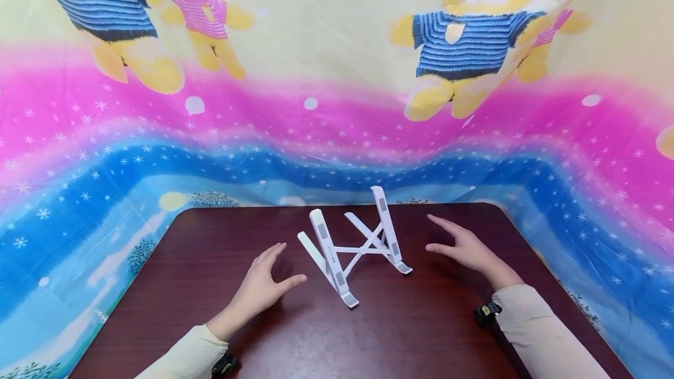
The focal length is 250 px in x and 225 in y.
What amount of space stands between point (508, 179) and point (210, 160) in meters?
0.81

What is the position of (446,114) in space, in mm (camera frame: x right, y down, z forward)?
(228, -167, 495)

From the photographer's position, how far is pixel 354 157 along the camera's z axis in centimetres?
59.7

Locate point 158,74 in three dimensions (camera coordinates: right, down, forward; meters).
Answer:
(-0.320, -0.236, 0.455)

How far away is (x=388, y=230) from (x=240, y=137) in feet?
1.43

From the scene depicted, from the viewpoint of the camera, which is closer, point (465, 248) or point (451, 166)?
point (465, 248)

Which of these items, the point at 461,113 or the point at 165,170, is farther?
the point at 165,170

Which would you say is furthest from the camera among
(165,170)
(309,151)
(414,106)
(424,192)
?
(424,192)

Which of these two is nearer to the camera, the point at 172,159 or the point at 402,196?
the point at 172,159

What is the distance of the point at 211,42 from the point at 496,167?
73.1 centimetres

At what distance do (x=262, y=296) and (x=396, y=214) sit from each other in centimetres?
49.8

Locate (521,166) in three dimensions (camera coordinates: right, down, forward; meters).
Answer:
(0.516, -0.069, 0.678)

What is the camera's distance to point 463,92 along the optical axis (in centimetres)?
45.8

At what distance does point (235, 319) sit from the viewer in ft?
1.31

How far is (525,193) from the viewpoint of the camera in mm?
716

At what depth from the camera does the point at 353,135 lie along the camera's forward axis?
551 mm

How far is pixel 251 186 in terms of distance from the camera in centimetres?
68.8

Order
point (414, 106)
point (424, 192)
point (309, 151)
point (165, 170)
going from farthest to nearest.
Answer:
point (424, 192) → point (165, 170) → point (309, 151) → point (414, 106)

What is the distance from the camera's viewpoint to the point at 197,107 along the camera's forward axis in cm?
52.0

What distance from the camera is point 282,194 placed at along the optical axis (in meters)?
0.74

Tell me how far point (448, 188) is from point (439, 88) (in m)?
0.39

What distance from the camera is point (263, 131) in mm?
573

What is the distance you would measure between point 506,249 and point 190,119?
0.91 metres
